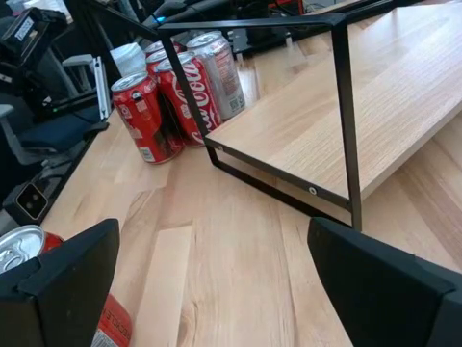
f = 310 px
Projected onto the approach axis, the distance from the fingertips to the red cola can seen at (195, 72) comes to 33.7 cm.
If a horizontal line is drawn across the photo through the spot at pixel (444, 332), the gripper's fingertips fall above it.
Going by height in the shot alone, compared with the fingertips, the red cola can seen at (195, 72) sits higher.
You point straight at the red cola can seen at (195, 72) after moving 0.2 cm left and 3.7 cm up.
